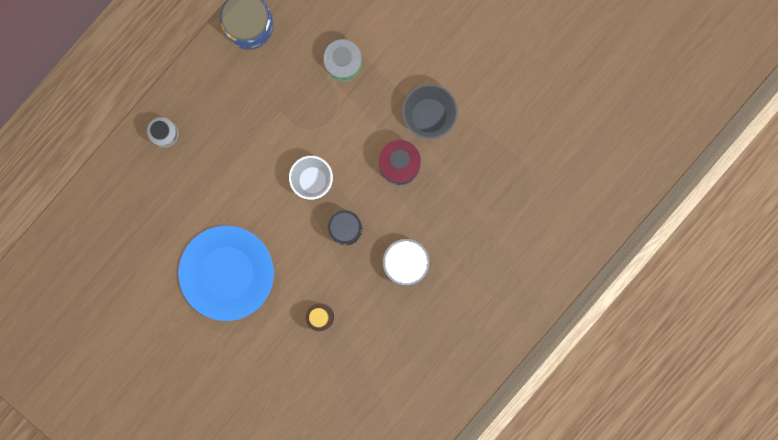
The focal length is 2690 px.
**What depth does the camera see the can at pixel (345, 227) at? No need to be exact.**
Around 4.2 m.

**Please compute the straight-line distance between the can at pixel (345, 227) and the bottle at pixel (342, 60). No need to be exact.**
Around 0.3 m.

**Is it the jar at pixel (247, 23) or the surface at (118, 118) that's farther from the camera?**
The surface at (118, 118).

**What's the depth of the bottle at pixel (342, 60) in this frame? No need to be exact.**
Around 4.3 m.

**Looking at this photo, what's the depth of the surface at (490, 123)? No need to be exact.**
Around 4.4 m.

**How far apart are the jar at pixel (247, 23) and the surface at (340, 76) in real space, point to point? No need to be exact.**
Around 0.2 m.

**Report the depth value at the surface at (340, 76). No need to be exact.**
Around 4.3 m.

**Could you check if the surface at (186, 294) is closer to the camera than 3 m? (Y/N)**
N.

